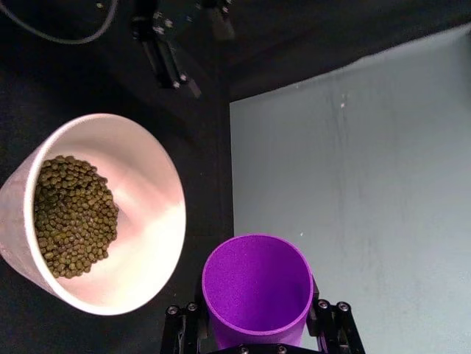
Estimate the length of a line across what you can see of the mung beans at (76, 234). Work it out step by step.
True size ≈ 9.4 cm
Opposite edges: (76, 158), (76, 276)
Size in pixels = 276 − 158 = 118 px
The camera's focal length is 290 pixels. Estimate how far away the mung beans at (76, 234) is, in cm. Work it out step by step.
Depth = focal length × true size ÷ size in pixels = 290 × 9.4 ÷ 118 = 23.1 cm
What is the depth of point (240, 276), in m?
0.164
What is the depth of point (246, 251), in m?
0.161
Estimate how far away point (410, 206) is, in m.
0.644
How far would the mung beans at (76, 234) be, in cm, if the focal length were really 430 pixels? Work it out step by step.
Depth = focal length × true size ÷ size in pixels = 430 × 9.4 ÷ 118 = 34.3 cm
